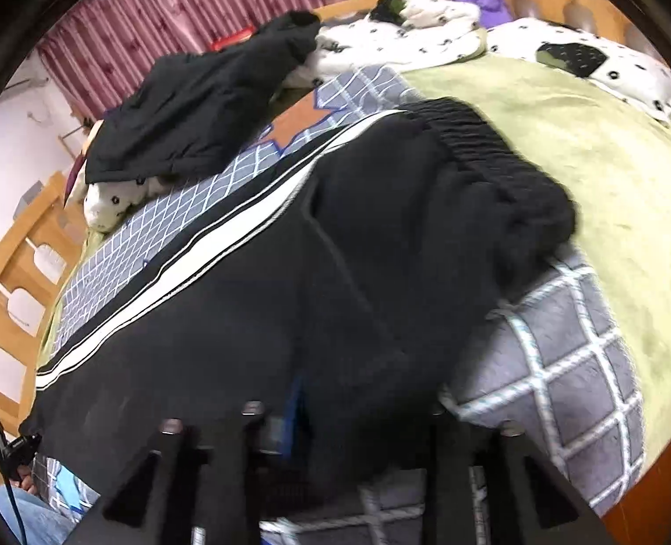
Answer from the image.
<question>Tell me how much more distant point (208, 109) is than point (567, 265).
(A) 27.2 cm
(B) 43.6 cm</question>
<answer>A</answer>
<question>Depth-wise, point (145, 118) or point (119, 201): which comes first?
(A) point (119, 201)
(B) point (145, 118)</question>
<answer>B</answer>
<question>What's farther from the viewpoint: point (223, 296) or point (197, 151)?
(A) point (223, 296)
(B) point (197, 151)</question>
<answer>B</answer>
